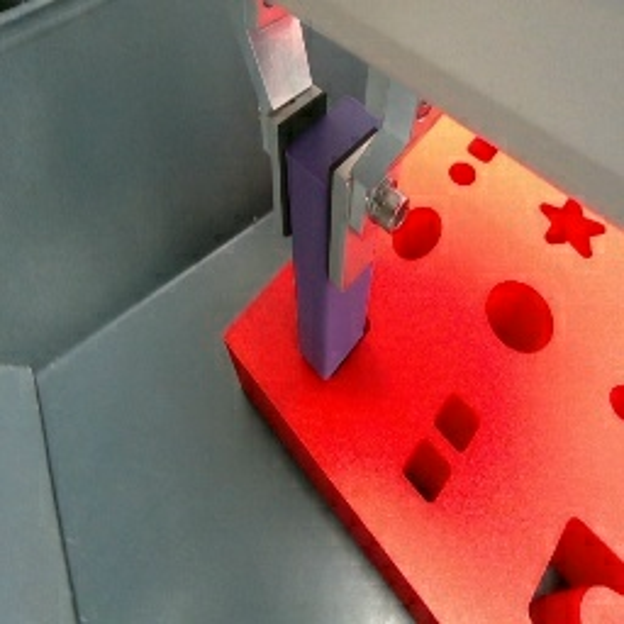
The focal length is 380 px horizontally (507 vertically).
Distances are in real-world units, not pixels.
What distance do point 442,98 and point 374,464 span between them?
0.140m

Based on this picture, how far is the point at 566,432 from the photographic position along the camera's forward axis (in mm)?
181

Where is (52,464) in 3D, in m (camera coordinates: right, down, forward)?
(-0.165, 0.075, 0.246)

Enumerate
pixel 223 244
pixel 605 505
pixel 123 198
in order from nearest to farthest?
pixel 605 505
pixel 123 198
pixel 223 244

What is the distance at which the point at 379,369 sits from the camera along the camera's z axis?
203 mm

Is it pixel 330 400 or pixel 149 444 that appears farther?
pixel 149 444

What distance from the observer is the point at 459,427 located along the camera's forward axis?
20.1cm

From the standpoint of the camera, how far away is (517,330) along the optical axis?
0.234 meters

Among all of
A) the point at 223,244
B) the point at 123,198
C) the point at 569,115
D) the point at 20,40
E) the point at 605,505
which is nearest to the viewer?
the point at 569,115

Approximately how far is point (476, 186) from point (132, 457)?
10.30 inches

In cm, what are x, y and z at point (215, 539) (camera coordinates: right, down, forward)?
(-5.2, 10.0, 22.0)

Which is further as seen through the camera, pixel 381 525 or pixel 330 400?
pixel 330 400

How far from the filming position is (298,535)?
0.218m

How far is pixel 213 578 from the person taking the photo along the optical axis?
0.212 metres

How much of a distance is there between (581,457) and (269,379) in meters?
0.153

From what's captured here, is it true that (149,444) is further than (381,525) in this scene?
Yes

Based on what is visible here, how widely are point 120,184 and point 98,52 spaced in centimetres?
6.0

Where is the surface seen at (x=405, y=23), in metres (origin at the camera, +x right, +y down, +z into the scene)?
(0.019, -0.041, 0.071)

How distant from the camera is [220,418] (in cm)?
25.1

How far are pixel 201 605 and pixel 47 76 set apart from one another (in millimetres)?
239

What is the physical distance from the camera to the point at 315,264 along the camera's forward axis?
0.159 m

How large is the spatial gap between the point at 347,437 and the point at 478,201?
14.8 centimetres

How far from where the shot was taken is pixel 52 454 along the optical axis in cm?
24.9
